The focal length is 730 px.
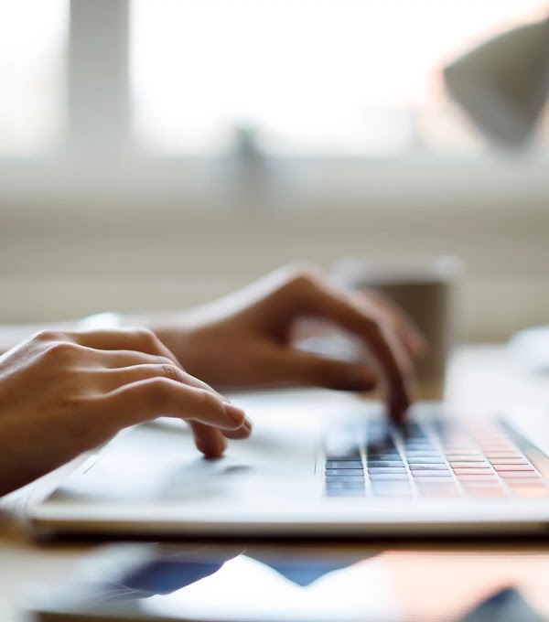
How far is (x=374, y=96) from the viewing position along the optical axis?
60.2 inches

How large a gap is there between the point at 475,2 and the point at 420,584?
145 centimetres

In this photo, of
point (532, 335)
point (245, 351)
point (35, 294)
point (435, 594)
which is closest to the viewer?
point (435, 594)

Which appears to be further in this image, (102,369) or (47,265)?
(47,265)

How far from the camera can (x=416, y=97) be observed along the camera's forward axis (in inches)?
60.1

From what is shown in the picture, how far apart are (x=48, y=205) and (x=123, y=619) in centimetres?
128

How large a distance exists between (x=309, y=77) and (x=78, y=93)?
1.60ft

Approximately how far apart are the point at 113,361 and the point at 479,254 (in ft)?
3.39

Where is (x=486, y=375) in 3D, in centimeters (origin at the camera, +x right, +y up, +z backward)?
(27, -8, -91)

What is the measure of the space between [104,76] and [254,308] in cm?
99

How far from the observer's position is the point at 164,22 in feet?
5.05

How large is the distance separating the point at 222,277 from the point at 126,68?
1.75 ft

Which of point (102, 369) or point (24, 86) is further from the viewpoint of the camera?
point (24, 86)

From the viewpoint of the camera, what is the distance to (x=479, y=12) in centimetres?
149

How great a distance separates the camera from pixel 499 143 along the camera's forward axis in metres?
0.94

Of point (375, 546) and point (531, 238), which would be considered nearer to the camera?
point (375, 546)

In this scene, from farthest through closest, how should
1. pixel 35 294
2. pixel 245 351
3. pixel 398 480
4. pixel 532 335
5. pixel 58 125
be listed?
pixel 58 125 → pixel 35 294 → pixel 532 335 → pixel 245 351 → pixel 398 480

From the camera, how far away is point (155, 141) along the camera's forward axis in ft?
5.08

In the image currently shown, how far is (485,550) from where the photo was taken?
327 millimetres

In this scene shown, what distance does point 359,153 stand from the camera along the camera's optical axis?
59.7 inches

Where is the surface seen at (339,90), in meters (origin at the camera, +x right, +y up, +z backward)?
(0.14, 0.47, -1.54)

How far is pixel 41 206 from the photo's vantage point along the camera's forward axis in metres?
1.44

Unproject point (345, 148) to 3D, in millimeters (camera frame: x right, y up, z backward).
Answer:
(148, 340, -1523)
